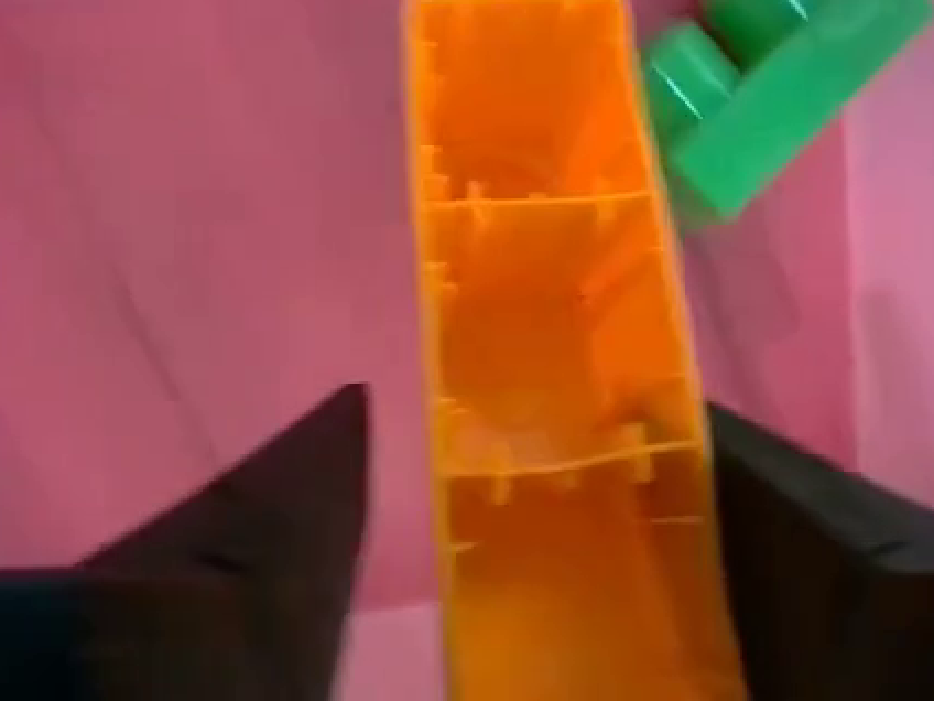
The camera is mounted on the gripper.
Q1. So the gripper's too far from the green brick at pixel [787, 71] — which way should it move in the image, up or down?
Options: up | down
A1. up

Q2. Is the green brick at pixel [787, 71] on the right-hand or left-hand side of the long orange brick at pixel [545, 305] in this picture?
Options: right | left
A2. right

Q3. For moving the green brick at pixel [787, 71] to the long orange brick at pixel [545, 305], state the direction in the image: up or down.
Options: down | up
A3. down

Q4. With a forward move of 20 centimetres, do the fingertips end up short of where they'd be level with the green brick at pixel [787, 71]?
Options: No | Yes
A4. No

